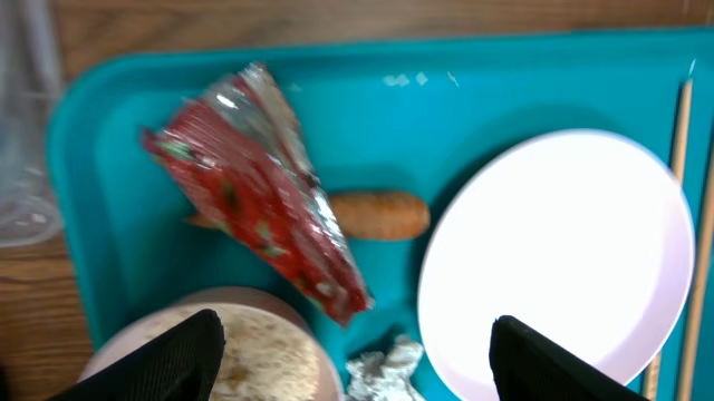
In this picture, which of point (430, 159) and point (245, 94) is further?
point (430, 159)

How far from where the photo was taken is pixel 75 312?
196 mm

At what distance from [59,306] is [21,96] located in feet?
0.359

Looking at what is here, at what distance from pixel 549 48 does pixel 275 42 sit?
150mm

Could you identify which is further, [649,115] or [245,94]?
[649,115]

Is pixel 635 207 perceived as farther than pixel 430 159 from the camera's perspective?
Yes

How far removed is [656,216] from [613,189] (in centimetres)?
3.4

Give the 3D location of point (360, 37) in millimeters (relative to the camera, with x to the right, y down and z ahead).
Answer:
(1, -89, 195)

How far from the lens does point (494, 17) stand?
20.5 cm

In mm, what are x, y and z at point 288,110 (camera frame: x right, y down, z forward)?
(-33, -43, 170)

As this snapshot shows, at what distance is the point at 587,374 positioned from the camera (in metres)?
0.063

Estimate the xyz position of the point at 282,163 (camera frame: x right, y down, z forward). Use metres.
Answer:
(-0.034, -0.017, 0.164)

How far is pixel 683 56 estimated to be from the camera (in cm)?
22.4

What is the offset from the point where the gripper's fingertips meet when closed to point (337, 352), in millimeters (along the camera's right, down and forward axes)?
(-12, 60, 129)

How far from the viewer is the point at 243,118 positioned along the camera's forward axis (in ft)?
0.521

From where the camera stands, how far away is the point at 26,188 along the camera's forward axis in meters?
0.171

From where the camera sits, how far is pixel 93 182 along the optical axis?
179 mm

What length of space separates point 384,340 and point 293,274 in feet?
0.322

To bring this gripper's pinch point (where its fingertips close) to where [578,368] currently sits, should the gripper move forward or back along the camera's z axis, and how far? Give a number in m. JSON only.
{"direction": "back", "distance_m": 0.030}

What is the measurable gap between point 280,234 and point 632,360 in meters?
0.254

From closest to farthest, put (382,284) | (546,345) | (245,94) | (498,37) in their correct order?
1. (546,345)
2. (245,94)
3. (498,37)
4. (382,284)

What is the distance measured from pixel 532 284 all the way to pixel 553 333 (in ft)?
0.139

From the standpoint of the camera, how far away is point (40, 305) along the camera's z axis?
0.630ft

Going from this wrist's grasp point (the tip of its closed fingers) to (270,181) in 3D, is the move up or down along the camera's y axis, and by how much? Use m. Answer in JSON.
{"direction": "up", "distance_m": 0.043}

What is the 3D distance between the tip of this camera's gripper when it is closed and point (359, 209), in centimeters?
9.4

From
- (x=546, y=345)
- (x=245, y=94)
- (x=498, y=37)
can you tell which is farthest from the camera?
(x=498, y=37)

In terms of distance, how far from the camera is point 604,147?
20.8 centimetres
